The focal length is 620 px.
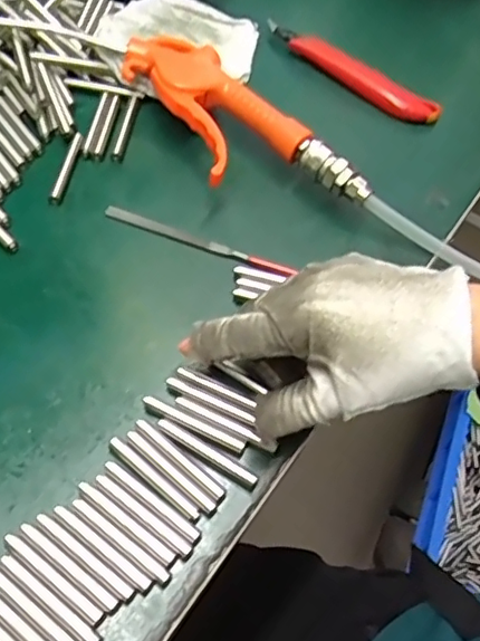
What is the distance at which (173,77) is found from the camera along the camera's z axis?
17.06 inches

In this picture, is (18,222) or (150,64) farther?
(150,64)

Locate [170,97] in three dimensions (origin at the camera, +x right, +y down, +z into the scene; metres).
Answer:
(-0.046, -0.145, 0.417)

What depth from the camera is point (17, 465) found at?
0.306 m

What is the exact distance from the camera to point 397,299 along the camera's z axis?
27.7 centimetres

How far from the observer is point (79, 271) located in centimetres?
37.4

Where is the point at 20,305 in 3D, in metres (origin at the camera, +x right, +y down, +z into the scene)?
(-0.126, -0.008, 0.356)

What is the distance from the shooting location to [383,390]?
0.916 ft

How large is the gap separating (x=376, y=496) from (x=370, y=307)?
0.795 meters

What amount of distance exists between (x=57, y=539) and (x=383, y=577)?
31.8 centimetres

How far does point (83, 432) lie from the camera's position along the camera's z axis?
318 millimetres

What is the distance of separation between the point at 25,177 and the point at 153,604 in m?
0.276

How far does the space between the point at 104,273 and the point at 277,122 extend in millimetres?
151

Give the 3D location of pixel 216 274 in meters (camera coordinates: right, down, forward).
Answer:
(-0.015, -0.028, 0.381)

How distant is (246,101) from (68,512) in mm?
284

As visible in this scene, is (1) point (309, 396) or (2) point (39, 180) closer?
(1) point (309, 396)

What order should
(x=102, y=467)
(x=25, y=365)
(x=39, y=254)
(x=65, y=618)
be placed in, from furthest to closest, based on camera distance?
(x=39, y=254), (x=25, y=365), (x=102, y=467), (x=65, y=618)

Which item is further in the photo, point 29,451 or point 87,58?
point 87,58

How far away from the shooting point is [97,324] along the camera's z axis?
35.7 cm

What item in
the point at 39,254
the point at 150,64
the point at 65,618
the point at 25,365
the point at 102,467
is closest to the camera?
the point at 65,618

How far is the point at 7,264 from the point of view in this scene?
371 mm

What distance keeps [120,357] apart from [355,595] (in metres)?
0.288

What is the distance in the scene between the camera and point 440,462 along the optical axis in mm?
1026
